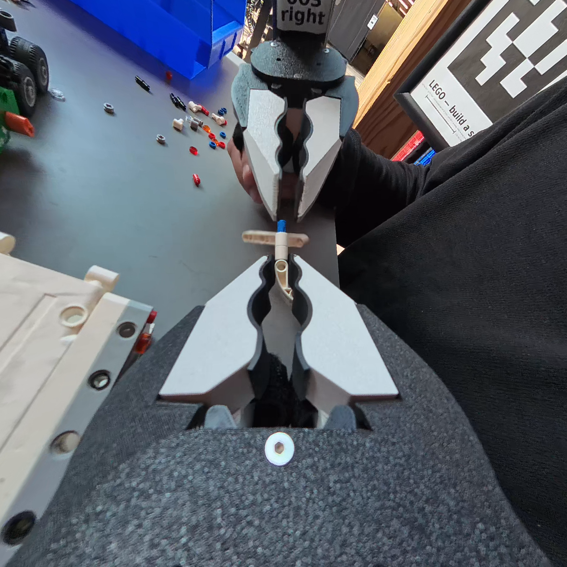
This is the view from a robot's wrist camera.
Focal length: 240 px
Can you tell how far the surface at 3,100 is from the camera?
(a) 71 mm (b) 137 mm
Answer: (b) 137 mm
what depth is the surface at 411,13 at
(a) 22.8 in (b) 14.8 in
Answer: (a) 22.8 in
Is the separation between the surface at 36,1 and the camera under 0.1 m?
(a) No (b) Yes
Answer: (a) No
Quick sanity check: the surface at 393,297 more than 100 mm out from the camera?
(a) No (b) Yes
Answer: (b) Yes
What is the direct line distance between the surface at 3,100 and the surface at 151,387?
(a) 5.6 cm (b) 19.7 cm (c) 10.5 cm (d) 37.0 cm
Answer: (b) 19.7 cm
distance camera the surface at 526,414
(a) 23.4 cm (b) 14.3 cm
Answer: (b) 14.3 cm
